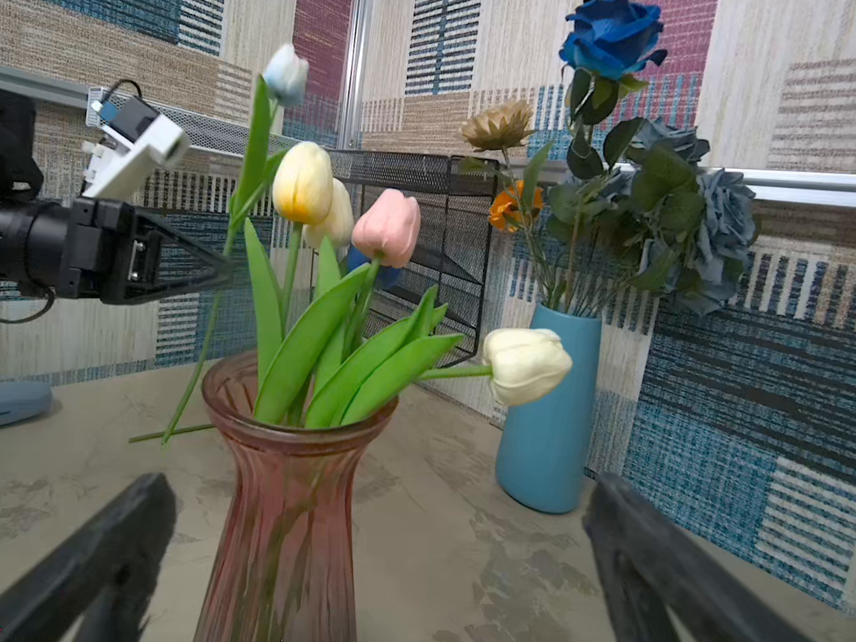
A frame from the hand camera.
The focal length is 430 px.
Prompt: Filling the blank in 'the blue vase at (x=546, y=440) is to the ___ of the pink vase at (x=281, y=596)', which word makes it false, left or right?
Response: left

Prompt: Under the convention that brightness falls off with distance from the lens in a depth image, which object shows up more dimly, the blue vase at (x=546, y=440) or the pink vase at (x=281, y=596)?
Response: the blue vase

Prompt: Would a stick that only spans the distance from the camera to the pink vase at (x=281, y=596) be long enough to touch the blue vase at (x=546, y=440) from the camera?
Response: no

Prompt: A person facing toward the camera: which side of the blue vase at (x=546, y=440) is the pink vase at (x=281, y=596) on for them, left or right?
Response: right

